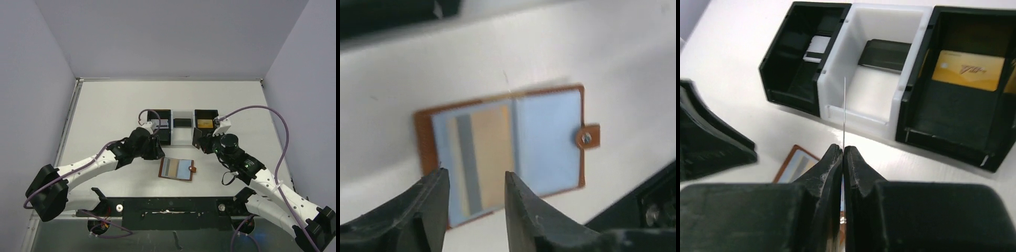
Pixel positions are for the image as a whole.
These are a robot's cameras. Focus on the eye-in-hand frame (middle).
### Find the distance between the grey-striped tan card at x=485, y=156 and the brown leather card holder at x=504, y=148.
The vector from the grey-striped tan card at x=485, y=156 to the brown leather card holder at x=504, y=148 has a length of 0.7 inches.

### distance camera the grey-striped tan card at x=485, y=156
The range from the camera to the grey-striped tan card at x=485, y=156 is 9.5 inches.

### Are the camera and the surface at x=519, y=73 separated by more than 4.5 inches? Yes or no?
Yes.

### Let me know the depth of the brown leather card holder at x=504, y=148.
Relative to the camera, the brown leather card holder at x=504, y=148 sits at a depth of 9.9 inches.

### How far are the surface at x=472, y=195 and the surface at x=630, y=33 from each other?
In the real scene, the surface at x=472, y=195 and the surface at x=630, y=33 are separated by 9.5 inches, point to point.

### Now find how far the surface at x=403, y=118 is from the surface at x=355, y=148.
The straight-line distance between the surface at x=355, y=148 and the surface at x=403, y=118 is 1.5 inches.

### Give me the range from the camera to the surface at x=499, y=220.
The surface at x=499, y=220 sits 10.6 inches from the camera.

